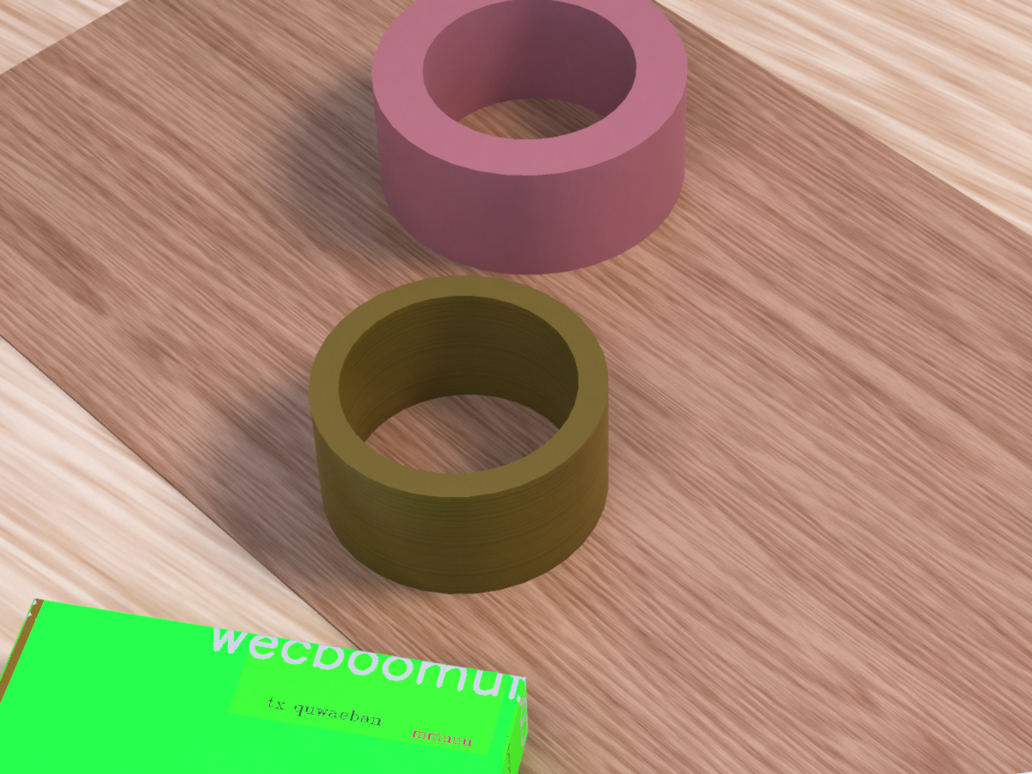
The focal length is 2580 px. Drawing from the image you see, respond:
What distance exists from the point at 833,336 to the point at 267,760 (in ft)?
0.867

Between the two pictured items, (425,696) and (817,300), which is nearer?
(425,696)

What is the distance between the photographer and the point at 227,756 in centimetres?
74.3

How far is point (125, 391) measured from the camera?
0.880 meters

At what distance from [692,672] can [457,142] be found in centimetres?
21.0

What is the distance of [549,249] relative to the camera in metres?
0.904

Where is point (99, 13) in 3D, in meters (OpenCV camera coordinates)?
(-0.165, -0.148, 1.019)

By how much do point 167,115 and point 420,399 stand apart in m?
0.179

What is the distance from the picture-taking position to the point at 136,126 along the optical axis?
97.1cm

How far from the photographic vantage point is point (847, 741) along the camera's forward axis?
2.547 feet

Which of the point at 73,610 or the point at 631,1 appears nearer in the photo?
the point at 73,610

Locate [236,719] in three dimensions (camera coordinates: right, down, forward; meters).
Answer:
(-0.082, 0.097, 0.752)

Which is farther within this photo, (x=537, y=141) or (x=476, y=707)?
(x=537, y=141)

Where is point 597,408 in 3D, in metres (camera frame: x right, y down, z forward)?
(0.025, 0.007, 0.805)

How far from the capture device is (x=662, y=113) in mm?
897

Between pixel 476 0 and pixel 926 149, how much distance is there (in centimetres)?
17.5

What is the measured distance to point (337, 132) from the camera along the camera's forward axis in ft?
3.169

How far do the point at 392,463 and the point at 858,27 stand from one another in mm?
315

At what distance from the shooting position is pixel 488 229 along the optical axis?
89.9 cm

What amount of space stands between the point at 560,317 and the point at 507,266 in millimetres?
83

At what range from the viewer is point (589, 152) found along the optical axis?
0.884 m
